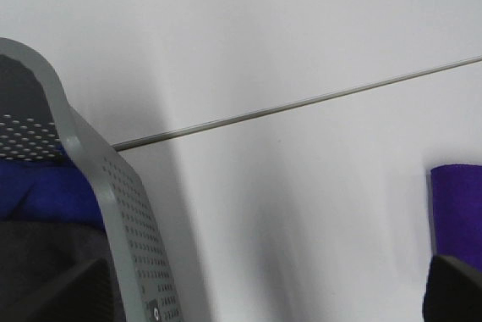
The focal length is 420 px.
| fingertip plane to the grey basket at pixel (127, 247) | 2.8 inches. |
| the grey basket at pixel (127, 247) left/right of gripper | Left. |
